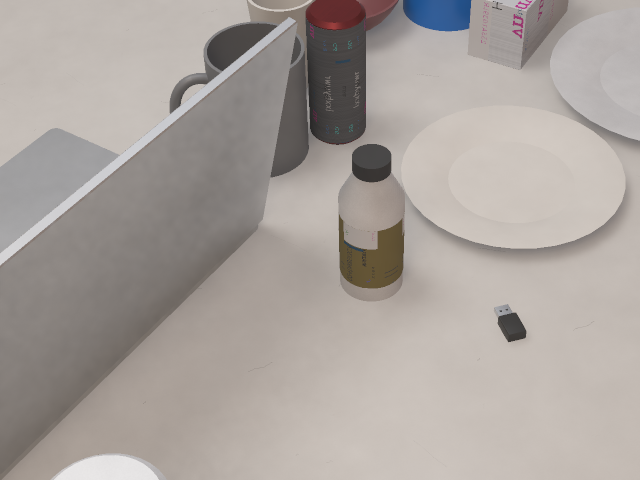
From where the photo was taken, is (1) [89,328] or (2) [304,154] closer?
(1) [89,328]

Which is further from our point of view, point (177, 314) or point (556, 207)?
point (556, 207)

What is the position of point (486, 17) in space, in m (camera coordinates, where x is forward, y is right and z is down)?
(1.166, 0.165, -0.220)

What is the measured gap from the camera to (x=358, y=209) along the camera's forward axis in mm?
895

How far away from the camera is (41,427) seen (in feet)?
2.790

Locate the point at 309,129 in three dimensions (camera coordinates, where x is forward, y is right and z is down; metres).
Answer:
(1.125, -0.010, -0.105)

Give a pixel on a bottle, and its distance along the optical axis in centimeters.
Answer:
(371,226), 90.0 centimeters

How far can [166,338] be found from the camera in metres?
0.934

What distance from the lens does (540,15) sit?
118.2cm

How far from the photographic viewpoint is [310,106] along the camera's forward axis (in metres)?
1.093

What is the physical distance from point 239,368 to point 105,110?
1.201ft

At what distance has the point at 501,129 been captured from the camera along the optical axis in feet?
3.615

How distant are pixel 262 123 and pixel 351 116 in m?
0.198

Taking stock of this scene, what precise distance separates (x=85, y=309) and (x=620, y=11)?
699 mm

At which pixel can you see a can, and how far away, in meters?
(336, 69), 1.043 meters

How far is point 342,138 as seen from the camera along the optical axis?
1096 mm

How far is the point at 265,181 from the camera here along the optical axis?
3.200ft

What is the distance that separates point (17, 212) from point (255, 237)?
21.1 cm

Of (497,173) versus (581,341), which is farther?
(497,173)
